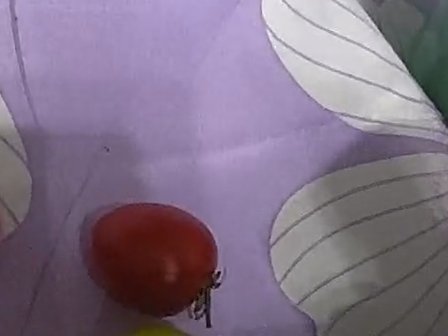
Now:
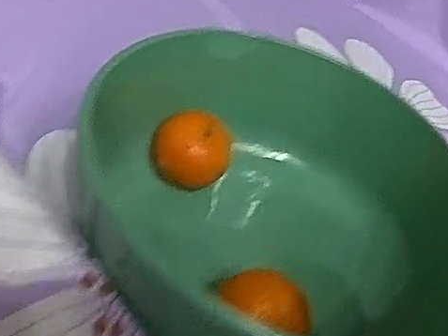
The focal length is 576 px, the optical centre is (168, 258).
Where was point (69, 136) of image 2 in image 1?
out of view
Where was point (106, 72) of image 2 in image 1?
out of view
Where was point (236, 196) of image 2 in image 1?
out of view
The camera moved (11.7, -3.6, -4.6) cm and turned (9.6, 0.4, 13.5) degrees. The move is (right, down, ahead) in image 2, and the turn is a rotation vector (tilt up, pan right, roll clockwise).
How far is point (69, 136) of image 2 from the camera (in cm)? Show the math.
Same point in image 1: out of view, so can't triangulate
Depth ~ 31.7 cm
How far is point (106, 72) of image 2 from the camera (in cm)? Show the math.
Same point in image 1: out of view, so can't triangulate
Depth ~ 23.9 cm
